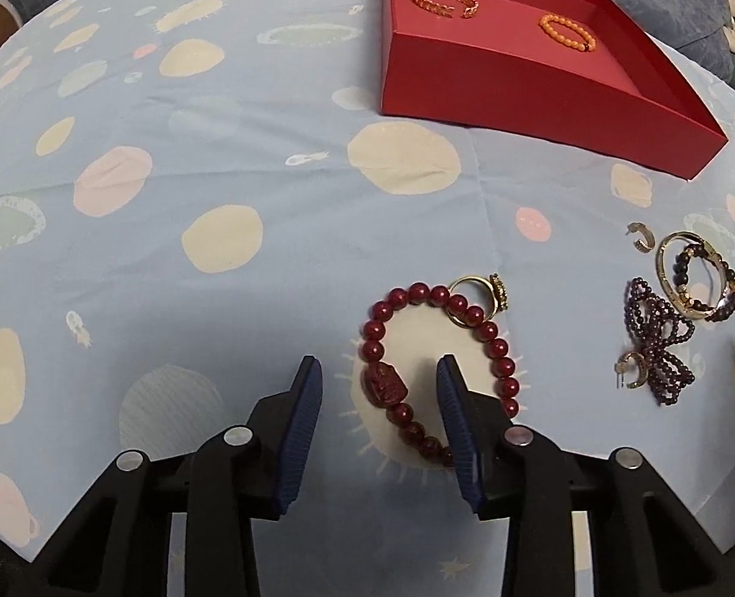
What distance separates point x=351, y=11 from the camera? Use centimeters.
23.0 cm
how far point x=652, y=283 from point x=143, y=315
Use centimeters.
23.8 cm
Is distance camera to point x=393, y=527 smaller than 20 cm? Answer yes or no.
yes
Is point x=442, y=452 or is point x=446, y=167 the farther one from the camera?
point x=446, y=167
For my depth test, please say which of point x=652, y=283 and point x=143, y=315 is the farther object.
point x=652, y=283
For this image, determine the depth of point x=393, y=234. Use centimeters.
15.2 cm
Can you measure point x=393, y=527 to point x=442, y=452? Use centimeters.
3.1 cm
